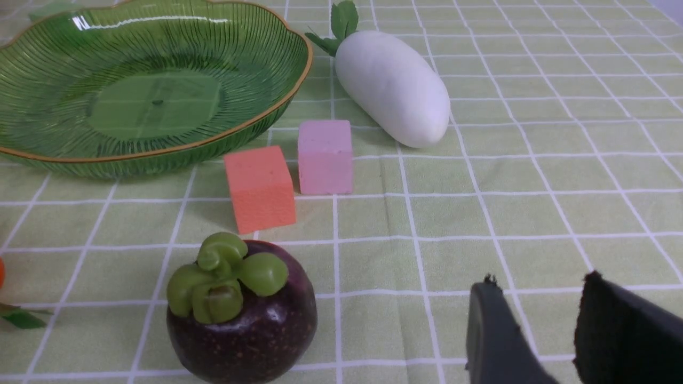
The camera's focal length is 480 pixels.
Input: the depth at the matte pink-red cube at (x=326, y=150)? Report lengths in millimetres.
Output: Roughly 294 mm
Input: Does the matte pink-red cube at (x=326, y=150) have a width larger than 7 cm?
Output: No
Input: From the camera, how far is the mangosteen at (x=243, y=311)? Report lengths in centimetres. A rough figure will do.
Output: Roughly 19 cm
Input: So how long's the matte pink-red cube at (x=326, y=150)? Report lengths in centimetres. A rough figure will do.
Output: Roughly 5 cm
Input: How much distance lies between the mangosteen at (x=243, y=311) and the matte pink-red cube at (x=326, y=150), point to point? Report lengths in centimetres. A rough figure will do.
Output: Roughly 13 cm
